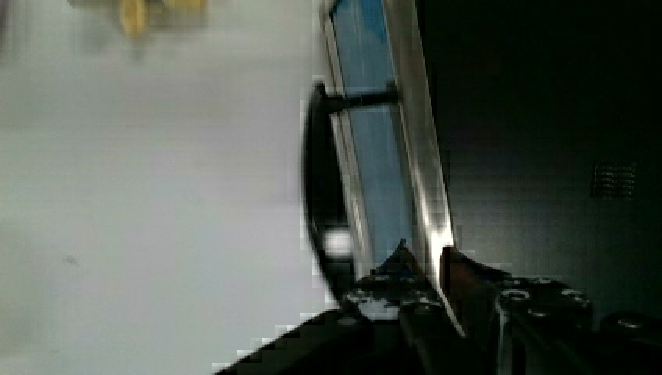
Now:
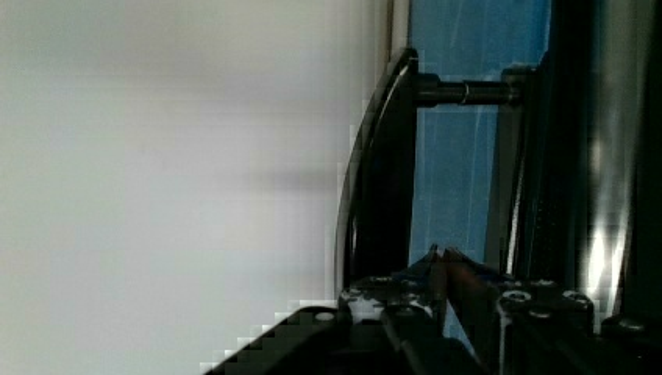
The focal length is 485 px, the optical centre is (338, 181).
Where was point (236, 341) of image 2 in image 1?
[292, 316]
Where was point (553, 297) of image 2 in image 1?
on the gripper
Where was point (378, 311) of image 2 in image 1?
on the gripper
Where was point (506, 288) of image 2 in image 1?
on the gripper
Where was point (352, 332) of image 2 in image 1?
on the gripper
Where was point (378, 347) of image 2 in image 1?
on the gripper
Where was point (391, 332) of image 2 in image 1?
on the gripper
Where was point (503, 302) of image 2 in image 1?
on the gripper
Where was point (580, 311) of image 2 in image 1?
on the gripper
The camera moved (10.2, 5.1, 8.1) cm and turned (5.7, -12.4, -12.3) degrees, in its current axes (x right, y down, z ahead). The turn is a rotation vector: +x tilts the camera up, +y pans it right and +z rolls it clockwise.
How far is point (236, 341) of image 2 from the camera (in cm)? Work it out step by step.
In image 1: (292, 316)
Lens distortion: small
Corrected for the turn = (292, 316) rotated by (-5.7, 12.4, 12.3) degrees = (363, 367)
Disparity in x = 363 - 236 = 127 px
Pixels from centre = 363 - 338 = 25 px
Depth = (focal length * move right - pixels from centre * move ahead) / disparity = (485 * 10.2 - 25 * 8.1) / 127 = (4947 - 202.5) / 127 = 4744.5 / 127 = 37.4 cm
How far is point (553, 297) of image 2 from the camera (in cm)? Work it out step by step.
In image 1: it moves with the camera, so can't triangulate
Estimated depth ≈ 12.5 cm
